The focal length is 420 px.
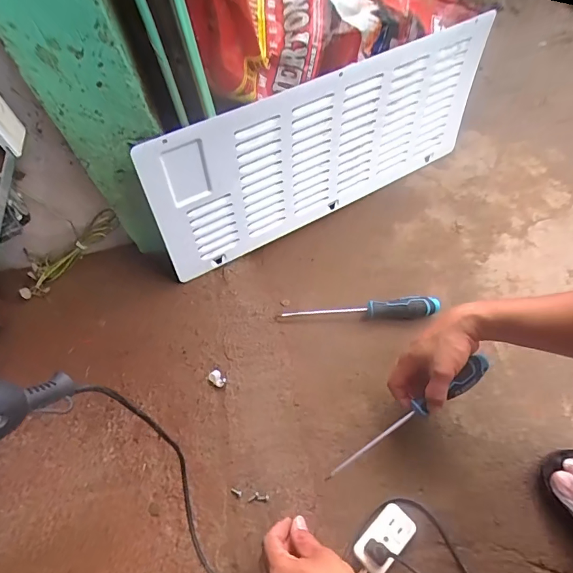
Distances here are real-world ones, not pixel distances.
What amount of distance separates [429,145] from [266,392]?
55.8cm

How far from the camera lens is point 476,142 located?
881mm

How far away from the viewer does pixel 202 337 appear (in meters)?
0.65

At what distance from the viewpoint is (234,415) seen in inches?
23.58

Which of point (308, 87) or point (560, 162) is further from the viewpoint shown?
point (560, 162)

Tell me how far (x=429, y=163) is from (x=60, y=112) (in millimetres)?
661

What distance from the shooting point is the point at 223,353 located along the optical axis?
64.3cm

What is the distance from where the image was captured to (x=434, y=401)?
0.53 meters

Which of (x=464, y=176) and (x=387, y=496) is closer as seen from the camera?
(x=387, y=496)

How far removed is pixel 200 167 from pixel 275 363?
30.8 cm

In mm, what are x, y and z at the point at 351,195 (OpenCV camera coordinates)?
(119, -167, 782)

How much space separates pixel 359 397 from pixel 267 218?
320 millimetres

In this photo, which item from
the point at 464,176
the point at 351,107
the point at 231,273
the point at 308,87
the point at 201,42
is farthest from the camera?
the point at 464,176

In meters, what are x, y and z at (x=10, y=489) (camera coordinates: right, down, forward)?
(-0.379, 0.278, 0.572)

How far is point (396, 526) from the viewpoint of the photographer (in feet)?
1.76

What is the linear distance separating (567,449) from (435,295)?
0.908 ft

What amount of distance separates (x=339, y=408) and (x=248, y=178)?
0.37 meters

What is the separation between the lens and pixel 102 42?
41.1 cm

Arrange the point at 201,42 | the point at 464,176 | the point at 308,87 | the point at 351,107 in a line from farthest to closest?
1. the point at 464,176
2. the point at 351,107
3. the point at 308,87
4. the point at 201,42

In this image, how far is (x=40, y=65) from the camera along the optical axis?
0.42 m

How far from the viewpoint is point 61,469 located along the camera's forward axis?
57.6 cm

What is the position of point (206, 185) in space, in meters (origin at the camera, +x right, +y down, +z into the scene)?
(-0.112, -0.141, 0.592)

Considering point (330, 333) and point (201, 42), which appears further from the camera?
point (330, 333)
